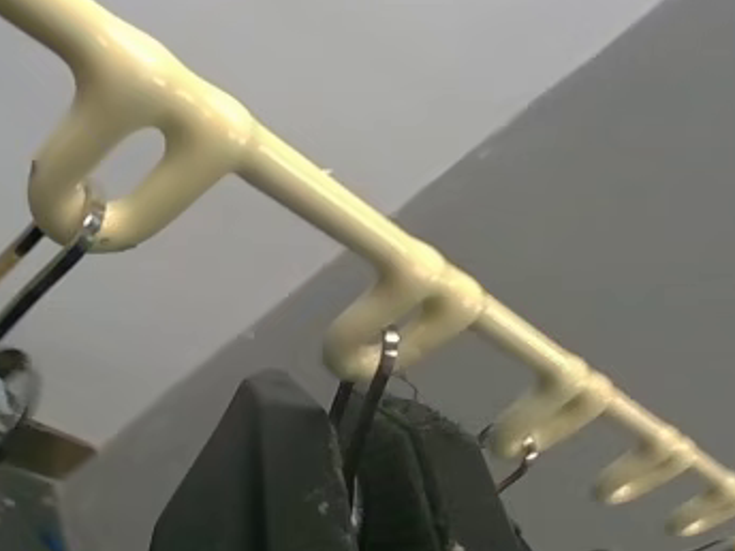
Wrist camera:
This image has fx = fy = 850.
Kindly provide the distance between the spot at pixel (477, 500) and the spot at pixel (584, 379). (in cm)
8.7

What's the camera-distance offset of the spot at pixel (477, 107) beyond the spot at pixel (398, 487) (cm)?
90.6

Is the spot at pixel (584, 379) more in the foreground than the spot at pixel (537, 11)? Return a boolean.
true

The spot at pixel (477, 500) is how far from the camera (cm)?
7.5

